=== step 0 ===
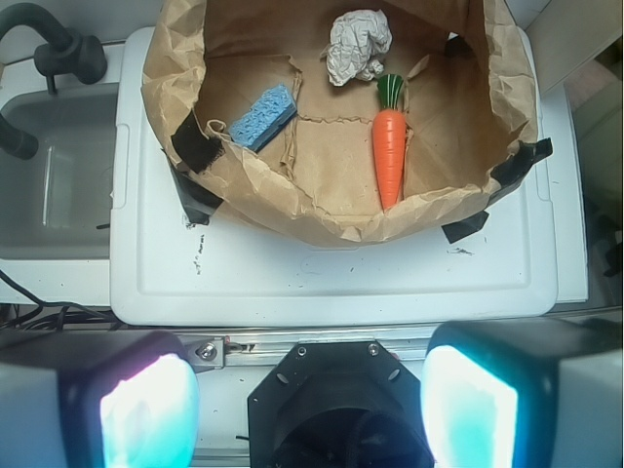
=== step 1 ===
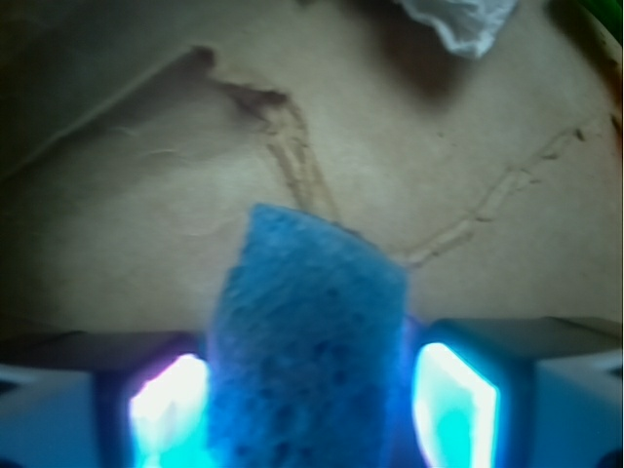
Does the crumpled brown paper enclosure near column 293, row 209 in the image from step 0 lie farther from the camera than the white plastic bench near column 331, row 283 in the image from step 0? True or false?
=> false
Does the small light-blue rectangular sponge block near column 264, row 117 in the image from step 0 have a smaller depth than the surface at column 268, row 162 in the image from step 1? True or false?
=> false
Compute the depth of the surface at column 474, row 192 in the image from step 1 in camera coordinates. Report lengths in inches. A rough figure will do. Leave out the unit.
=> 3
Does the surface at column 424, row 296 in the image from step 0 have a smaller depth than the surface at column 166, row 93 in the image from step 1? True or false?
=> false
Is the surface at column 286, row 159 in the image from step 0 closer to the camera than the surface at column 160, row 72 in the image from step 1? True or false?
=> false
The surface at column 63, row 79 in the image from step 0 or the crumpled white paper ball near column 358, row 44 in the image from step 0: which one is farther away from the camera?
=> surface at column 63, row 79 in the image from step 0
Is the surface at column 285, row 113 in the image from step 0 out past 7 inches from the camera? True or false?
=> true
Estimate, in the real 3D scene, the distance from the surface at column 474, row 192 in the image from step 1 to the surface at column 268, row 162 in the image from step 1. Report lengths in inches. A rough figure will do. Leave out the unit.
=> 2
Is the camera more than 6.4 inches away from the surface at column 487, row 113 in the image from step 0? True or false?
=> true
